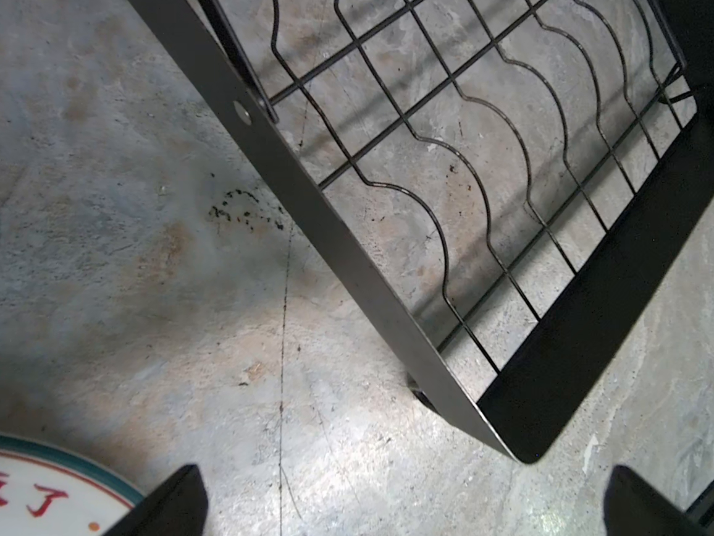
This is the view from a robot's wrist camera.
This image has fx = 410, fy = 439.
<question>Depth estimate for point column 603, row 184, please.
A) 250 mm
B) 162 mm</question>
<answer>A) 250 mm</answer>
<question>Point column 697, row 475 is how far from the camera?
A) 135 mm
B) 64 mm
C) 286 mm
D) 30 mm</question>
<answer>C) 286 mm</answer>
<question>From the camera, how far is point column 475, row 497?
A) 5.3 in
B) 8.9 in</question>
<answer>B) 8.9 in</answer>
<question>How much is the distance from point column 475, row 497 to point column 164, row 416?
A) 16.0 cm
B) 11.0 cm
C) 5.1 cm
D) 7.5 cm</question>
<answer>A) 16.0 cm</answer>
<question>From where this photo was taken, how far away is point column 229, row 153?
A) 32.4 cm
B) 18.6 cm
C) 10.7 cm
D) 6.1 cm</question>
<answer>B) 18.6 cm</answer>
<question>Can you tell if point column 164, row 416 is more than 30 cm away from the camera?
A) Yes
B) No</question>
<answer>B) No</answer>
